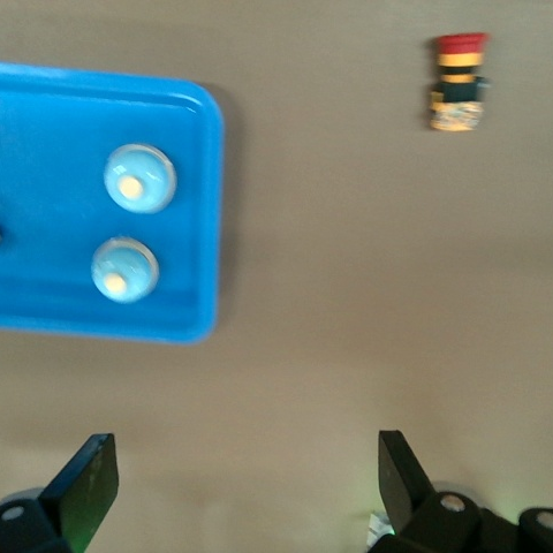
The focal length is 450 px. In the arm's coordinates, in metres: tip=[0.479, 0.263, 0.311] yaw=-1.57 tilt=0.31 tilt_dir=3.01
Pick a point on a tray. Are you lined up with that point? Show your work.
Tray: pixel (68, 310)
Spot straight below the gripper: (275, 210)
Error right in the picture ≈ -0.230 m
Error up in the picture ≈ -0.109 m
Picture right, in the arm's axes = (cos(yaw), sin(yaw)) = (cos(-1.57), sin(-1.57)) = (0.001, -1.000)
Picture up, in the arm's axes = (-sin(yaw), cos(yaw)) = (1.000, 0.001)
Move = error right × picture right + error up × picture up = -0.230 × (0.001, -1.000) + (-0.109) × (1.000, 0.001) = (-0.109, 0.230) m
Target = tip + move = (0.479, 0.263) + (-0.109, 0.230) = (0.370, 0.493) m
Distance to move = √((-0.109)² + 0.230²) = 0.255 m
Lined up (within 0.02 m)? 0.255 ≥ 0.02, so no
